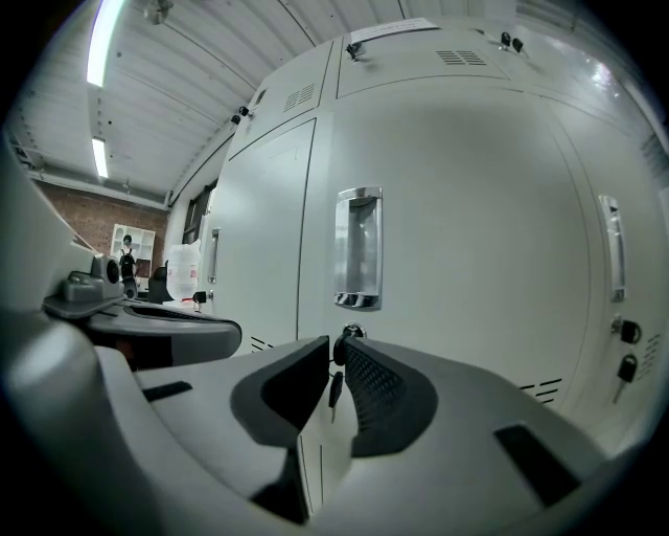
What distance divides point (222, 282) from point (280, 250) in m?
0.157

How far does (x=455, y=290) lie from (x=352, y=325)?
89mm

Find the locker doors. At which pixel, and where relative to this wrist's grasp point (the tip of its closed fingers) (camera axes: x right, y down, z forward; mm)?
[460,210], offset (105, -94, -2)

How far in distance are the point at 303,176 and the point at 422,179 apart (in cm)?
13.4

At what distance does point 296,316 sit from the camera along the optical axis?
163 millimetres

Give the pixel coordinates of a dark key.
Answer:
[332,386]

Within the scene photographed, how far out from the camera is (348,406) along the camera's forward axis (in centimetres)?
12.8

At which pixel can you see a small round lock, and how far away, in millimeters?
[350,330], 133 millimeters

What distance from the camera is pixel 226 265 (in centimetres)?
23.8

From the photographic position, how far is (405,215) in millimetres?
124

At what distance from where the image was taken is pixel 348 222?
146 millimetres

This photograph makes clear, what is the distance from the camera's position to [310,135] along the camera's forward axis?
0.599ft

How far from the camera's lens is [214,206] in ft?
0.957

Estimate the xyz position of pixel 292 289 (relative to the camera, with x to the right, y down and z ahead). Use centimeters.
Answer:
(-5.0, 3.0, 16.9)

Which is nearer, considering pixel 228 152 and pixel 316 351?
pixel 316 351

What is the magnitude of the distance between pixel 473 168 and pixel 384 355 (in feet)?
0.536

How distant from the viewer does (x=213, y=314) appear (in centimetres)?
25.2

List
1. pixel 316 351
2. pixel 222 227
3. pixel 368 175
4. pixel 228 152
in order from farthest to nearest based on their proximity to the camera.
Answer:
pixel 228 152
pixel 222 227
pixel 368 175
pixel 316 351

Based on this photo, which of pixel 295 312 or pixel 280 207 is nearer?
pixel 295 312

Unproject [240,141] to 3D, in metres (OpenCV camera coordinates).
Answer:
(-0.231, -0.287, 0.286)
